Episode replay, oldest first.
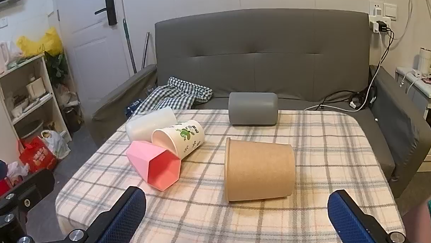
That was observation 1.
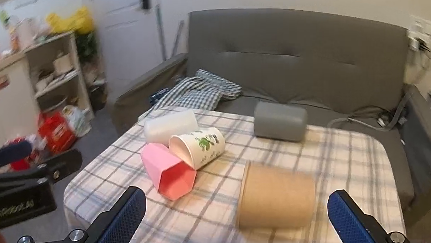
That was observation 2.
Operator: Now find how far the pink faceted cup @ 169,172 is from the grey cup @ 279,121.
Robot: 228 mm
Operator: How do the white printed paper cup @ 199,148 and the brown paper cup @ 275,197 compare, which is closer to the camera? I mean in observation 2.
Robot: the brown paper cup
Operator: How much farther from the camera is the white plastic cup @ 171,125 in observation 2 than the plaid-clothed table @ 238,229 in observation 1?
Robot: 138 mm
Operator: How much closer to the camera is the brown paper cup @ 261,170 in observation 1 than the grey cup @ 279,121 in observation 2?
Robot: 155 mm
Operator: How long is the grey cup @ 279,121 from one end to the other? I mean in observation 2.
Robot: 104 mm
